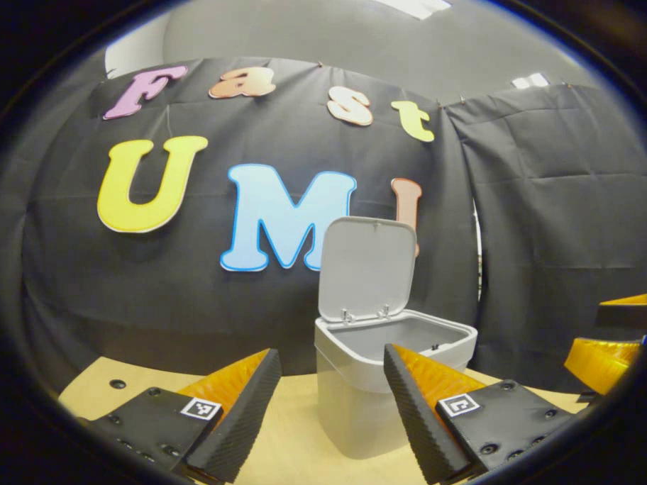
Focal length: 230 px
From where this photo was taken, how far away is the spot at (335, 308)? 0.382 meters
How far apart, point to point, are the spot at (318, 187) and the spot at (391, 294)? 0.432 meters
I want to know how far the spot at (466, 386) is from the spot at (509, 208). 1.079 meters
